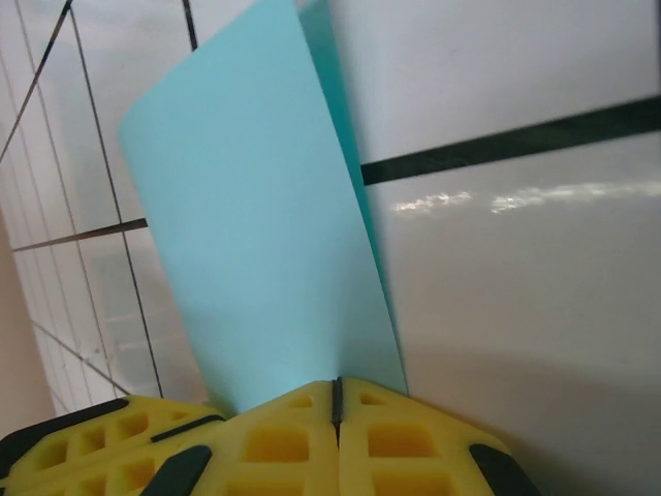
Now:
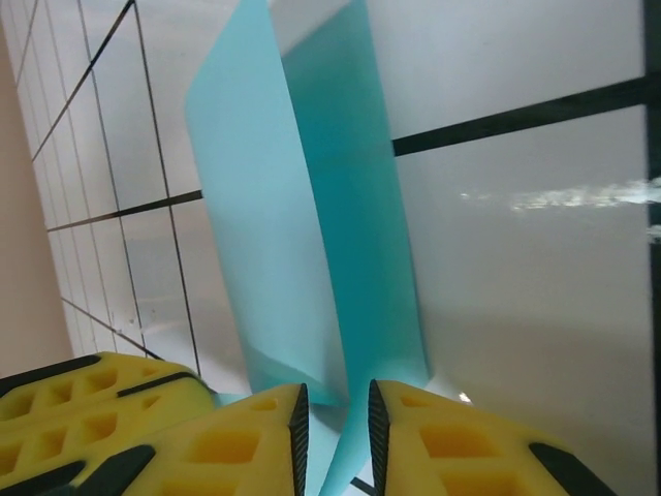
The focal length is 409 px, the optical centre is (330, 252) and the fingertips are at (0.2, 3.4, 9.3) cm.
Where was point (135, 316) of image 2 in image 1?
[100, 344]
